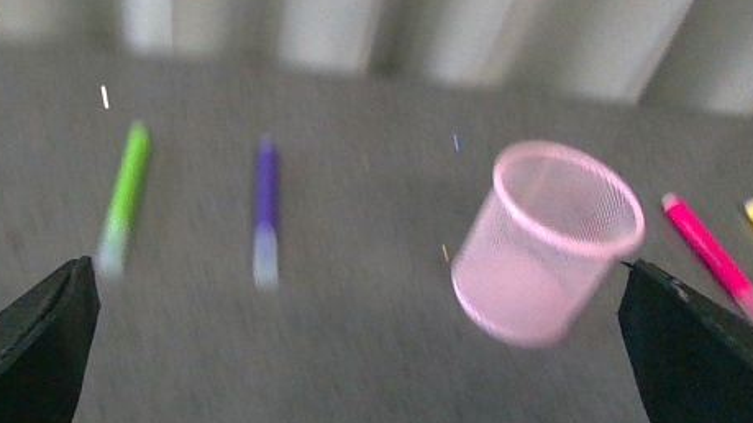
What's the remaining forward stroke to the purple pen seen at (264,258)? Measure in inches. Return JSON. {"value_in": 10.7}
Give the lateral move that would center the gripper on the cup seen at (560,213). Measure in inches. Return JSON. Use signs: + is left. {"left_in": -6.8}
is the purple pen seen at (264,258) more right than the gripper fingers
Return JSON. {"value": false}
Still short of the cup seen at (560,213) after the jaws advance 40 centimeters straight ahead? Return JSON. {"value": false}
